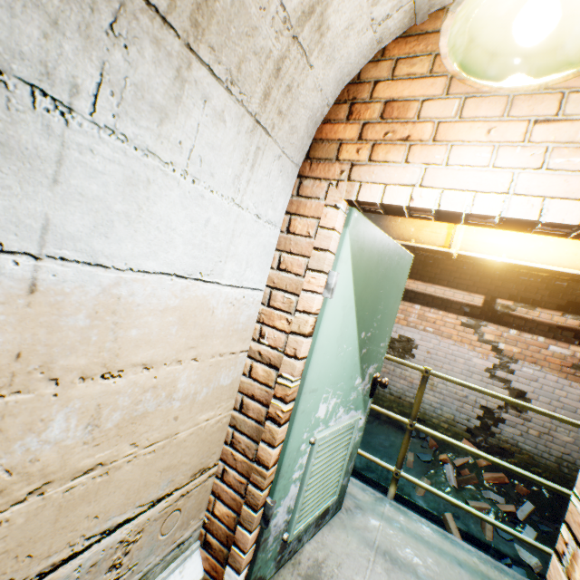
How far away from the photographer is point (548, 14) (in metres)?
0.77

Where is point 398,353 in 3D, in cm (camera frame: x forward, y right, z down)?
(563, 210, 124)

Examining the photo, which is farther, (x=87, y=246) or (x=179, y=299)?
(x=179, y=299)

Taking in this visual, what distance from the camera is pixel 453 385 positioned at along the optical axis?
5211 mm

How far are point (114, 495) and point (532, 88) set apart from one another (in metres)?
2.04

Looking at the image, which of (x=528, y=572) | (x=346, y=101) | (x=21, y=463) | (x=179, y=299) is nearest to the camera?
(x=21, y=463)

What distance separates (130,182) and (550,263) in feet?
13.9

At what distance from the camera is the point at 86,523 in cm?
97

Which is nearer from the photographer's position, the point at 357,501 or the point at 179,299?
the point at 179,299

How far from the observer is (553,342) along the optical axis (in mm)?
4598

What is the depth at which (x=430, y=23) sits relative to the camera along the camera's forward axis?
4.16ft

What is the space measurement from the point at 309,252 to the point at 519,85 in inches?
38.3

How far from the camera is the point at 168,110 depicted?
847mm

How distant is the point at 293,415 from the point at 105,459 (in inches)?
32.0

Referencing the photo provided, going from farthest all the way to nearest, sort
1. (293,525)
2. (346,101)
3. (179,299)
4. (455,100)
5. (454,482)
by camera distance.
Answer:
(454,482) > (293,525) > (346,101) > (455,100) > (179,299)

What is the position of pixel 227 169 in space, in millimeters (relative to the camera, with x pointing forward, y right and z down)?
(1105, -237, -461)

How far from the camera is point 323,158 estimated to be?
145cm

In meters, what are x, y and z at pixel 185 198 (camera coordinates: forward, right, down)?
(0.98, -0.35, -0.31)

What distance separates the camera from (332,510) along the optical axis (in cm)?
220

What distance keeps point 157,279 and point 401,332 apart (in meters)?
5.43

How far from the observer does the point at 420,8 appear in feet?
4.02

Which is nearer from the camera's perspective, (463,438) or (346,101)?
(346,101)

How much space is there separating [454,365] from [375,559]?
13.3 feet
